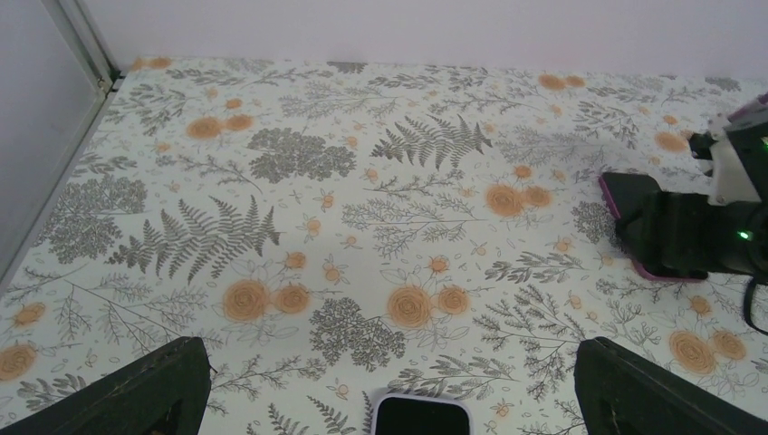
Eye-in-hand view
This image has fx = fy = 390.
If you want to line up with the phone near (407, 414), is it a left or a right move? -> right
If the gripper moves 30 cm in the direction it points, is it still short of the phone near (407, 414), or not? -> no
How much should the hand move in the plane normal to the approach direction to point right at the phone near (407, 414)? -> 1.2 cm to the right, then 18.7 cm down
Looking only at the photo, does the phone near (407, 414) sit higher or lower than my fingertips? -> lower
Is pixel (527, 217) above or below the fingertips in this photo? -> above
